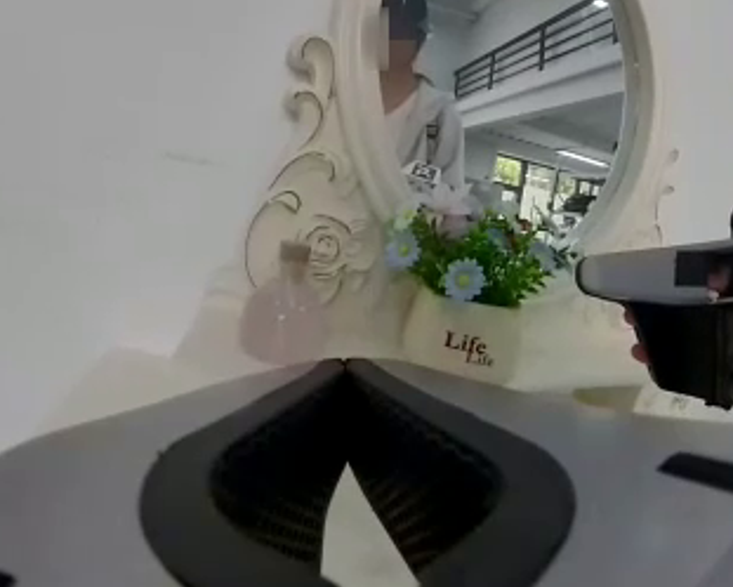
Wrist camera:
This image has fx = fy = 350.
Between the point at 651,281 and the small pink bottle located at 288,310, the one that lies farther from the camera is the small pink bottle located at 288,310.
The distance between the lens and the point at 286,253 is 371 mm.
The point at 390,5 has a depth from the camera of 331 mm.
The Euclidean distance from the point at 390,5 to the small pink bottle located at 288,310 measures 381 mm.
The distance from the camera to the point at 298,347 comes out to 363 mm.
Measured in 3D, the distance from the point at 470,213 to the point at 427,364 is 150 mm.
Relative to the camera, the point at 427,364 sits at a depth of 351 mm.
